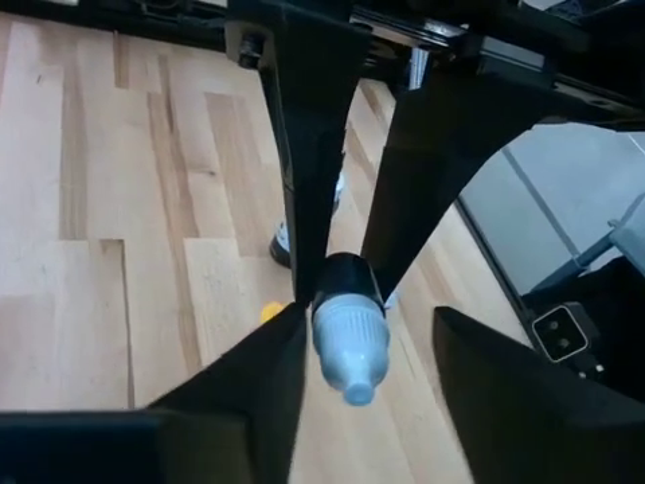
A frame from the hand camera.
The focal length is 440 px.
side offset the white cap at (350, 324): 0.6 cm left
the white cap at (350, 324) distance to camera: 9.3 cm
